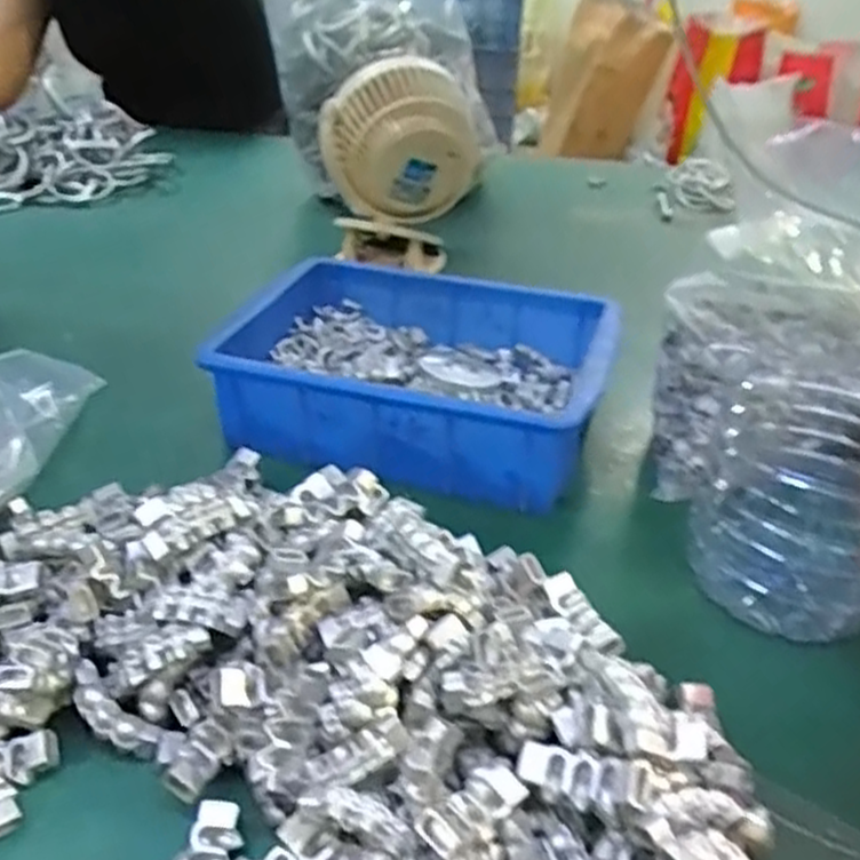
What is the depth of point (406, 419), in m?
0.55
